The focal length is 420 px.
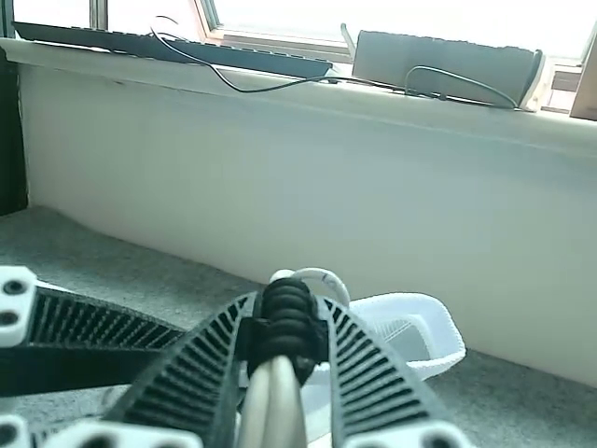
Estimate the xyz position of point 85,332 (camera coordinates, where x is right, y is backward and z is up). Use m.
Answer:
(-0.072, -0.135, -0.035)

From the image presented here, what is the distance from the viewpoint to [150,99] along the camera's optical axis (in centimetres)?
53.0

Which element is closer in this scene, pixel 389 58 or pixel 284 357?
pixel 284 357

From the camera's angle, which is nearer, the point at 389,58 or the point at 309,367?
the point at 309,367

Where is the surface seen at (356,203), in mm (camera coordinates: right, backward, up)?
(54, -483, 25)

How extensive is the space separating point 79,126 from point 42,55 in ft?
0.32

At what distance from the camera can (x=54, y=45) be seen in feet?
1.73

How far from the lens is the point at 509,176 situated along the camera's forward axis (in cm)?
41.9

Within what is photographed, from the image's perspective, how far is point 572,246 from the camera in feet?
1.38

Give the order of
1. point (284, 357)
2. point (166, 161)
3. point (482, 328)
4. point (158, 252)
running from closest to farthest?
point (284, 357) < point (482, 328) < point (166, 161) < point (158, 252)

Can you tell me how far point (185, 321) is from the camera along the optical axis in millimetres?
463

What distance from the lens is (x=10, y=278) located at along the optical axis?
0.13 m

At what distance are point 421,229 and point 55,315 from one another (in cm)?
39.3

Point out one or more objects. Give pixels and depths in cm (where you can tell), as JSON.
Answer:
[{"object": "pouch", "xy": [410, 336]}, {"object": "keyboard", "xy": [187, 47], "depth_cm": 46.1}, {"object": "white wall", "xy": [279, 160], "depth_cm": 49.8}]

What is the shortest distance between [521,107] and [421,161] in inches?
4.15

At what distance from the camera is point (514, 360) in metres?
0.47

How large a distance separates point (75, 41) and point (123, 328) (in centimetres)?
48.9

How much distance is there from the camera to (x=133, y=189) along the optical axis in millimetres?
585
